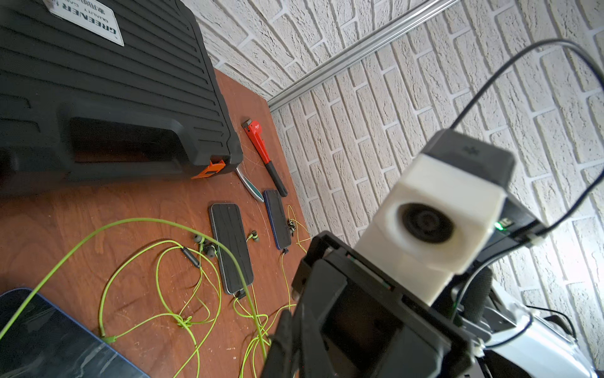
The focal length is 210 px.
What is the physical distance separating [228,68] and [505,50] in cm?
71.6

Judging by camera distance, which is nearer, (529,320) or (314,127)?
(529,320)

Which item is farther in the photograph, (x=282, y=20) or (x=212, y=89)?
(x=282, y=20)

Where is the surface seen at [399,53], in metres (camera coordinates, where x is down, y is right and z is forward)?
(-0.399, 0.305, 0.635)

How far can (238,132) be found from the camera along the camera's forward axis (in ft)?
1.754

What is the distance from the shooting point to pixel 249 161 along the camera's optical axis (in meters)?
0.532

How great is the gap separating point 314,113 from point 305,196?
0.286 m

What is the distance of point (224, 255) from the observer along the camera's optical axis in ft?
1.168

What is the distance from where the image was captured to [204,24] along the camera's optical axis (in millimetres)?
433

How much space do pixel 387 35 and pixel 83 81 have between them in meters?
0.726

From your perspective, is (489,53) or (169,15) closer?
(169,15)

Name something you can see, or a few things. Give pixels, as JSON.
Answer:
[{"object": "earphone cord", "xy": [137, 219]}]

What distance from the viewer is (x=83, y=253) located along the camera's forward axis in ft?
0.691

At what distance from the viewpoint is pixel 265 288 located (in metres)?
0.432

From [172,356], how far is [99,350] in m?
0.084

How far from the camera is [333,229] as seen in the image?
0.784 metres

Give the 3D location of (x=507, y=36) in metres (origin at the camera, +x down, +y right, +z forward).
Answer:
(-0.375, 0.529, 0.533)

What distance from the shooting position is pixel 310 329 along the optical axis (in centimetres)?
7.8
